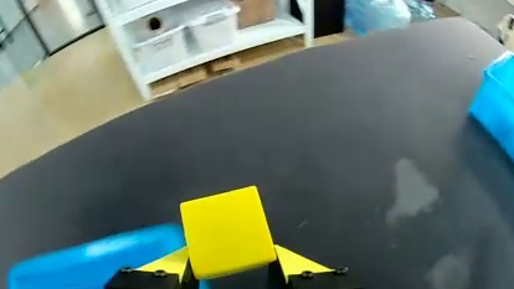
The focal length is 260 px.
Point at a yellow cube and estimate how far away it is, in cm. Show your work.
Position in the image: (225, 225)
Edges: (187, 242), (265, 224)
Size in pixels = sqrt((265 - 187)^2 + (242 - 224)^2) = 80 px
True size ≈ 3.2 cm
Distance from the camera = focal length * true size / size in pixels = 260 * 3.2 / 80 = 10.4 cm
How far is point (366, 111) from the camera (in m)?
0.281
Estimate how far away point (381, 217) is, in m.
0.205
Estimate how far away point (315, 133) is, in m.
0.273
